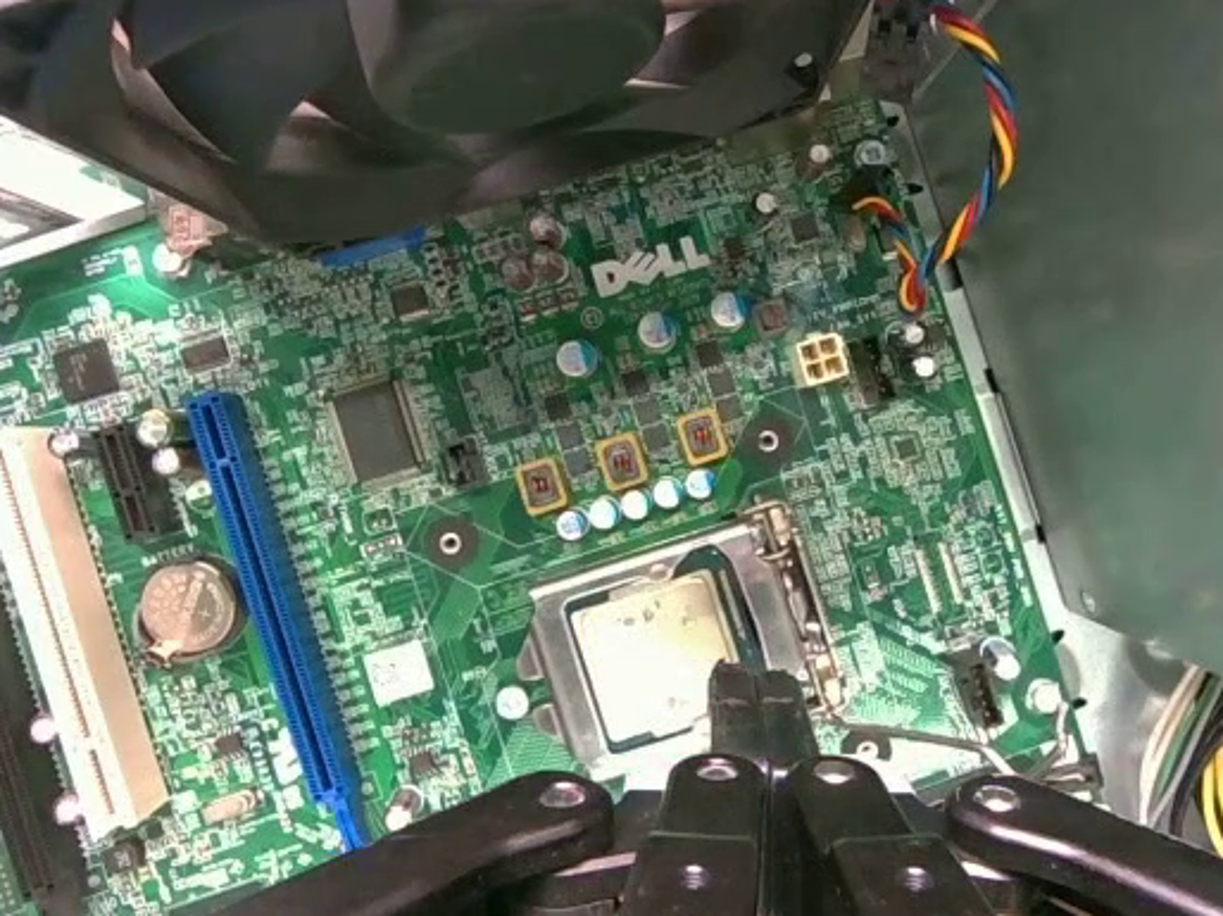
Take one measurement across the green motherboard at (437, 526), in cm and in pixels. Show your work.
Physical size ≈ 21.3 cm
Opposite edges: (13, 613), (978, 417)
Apparent size = √((978 - 13)² + (613 - 417)²) = 985 px
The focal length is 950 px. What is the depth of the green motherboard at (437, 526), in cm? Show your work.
Distance from the camera = focal length × physical size / apparent size = 950 × 21.3 / 985 = 20.5 cm
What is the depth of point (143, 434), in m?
0.20
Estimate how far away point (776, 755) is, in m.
0.13
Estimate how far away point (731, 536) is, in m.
0.21
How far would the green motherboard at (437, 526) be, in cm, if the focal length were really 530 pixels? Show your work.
Distance from the camera = focal length × physical size / apparent size = 530 × 21.3 / 985 = 11.5 cm
